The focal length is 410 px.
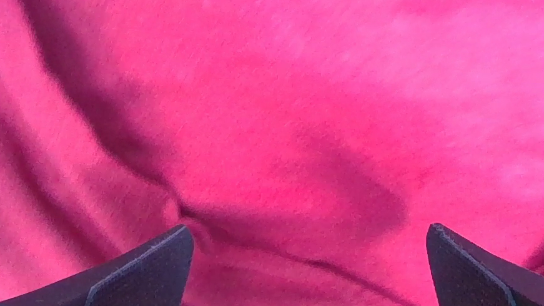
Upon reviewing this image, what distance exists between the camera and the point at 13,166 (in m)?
0.167

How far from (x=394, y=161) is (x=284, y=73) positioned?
0.186 ft

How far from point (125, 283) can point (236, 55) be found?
0.092 metres

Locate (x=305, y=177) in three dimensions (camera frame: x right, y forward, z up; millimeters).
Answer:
(14, 165, -10)

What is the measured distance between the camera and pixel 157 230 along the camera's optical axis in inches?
6.66

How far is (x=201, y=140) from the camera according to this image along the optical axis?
0.164 metres

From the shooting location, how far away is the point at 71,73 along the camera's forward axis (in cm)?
16.2

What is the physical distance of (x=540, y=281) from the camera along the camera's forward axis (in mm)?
83

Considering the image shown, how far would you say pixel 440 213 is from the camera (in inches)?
6.55

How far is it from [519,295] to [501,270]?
0.66 inches

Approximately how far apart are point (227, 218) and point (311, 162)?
4.1 centimetres

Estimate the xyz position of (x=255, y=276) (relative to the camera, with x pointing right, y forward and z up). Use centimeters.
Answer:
(-0.7, 17.2, -5.2)

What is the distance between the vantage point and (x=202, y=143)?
0.165 m

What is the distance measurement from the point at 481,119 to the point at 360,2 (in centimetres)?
6.8

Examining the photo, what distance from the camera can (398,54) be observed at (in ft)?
0.519

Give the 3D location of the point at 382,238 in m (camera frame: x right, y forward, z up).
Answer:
(0.047, 0.168, -0.037)

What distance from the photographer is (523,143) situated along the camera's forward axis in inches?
6.35

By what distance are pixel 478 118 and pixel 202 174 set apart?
11.5 cm
